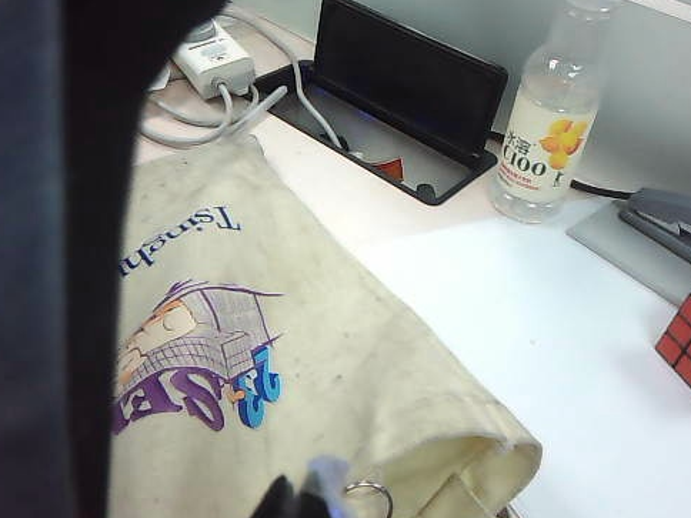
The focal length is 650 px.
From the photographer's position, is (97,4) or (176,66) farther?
(176,66)

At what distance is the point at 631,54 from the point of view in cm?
53.6

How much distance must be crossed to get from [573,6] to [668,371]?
0.864 feet

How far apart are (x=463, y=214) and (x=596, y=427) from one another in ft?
0.698

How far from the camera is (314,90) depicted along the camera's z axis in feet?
2.284

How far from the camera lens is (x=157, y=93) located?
650mm

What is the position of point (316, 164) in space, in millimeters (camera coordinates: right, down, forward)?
(-27, -87, 593)

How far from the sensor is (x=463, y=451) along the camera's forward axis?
1.023ft

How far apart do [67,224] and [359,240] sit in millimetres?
455

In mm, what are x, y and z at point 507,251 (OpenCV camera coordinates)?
(132, -6, 527)

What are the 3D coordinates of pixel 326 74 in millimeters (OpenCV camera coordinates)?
(-21, -203, 707)

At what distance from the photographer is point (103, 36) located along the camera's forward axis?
7.8 centimetres

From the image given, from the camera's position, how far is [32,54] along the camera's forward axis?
0.242 ft

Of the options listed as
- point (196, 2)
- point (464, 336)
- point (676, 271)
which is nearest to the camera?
point (196, 2)

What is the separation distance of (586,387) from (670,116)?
254 mm

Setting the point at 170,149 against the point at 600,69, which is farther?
the point at 170,149

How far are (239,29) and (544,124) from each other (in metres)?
0.439

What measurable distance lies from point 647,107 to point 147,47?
1.811 feet

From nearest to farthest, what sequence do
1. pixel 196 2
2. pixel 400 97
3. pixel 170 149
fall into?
pixel 196 2
pixel 170 149
pixel 400 97

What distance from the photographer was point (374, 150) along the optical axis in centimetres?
62.0

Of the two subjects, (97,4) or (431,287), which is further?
(431,287)

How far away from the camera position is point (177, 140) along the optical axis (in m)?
0.589

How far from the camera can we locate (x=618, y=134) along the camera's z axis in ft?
1.899
